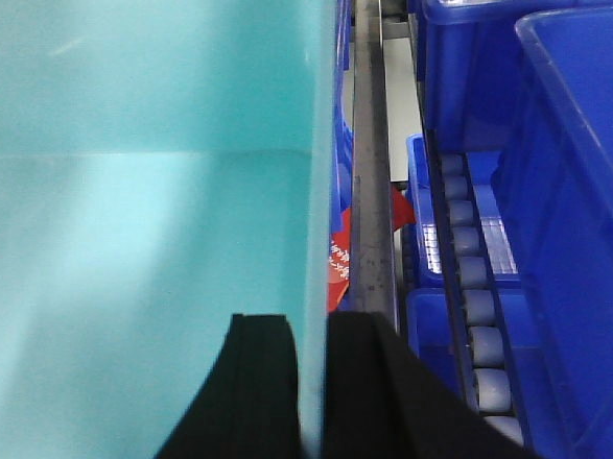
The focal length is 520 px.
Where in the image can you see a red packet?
(337, 268)

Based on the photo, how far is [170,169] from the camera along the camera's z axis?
9.72 inches

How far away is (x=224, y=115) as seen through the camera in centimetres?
22.2

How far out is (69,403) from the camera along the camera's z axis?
0.610 ft

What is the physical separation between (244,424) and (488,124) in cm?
50.5

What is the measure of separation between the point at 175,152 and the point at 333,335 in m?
0.164

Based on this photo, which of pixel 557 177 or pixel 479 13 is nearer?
pixel 557 177

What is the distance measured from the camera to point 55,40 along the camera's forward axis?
0.765 ft

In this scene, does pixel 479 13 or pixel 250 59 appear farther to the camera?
pixel 479 13

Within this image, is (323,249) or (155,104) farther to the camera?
(155,104)

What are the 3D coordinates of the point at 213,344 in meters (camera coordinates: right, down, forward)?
(-0.034, 0.043, 0.193)

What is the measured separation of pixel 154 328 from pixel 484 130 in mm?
436

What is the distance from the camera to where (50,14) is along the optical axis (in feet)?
0.776

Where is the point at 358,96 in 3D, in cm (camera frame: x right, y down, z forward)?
(6.4, -16.3, 62.9)

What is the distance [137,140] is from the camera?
238 mm

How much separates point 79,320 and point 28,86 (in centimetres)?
11.4

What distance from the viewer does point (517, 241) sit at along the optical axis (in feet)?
1.483

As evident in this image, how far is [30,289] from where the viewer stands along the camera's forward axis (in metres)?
0.228
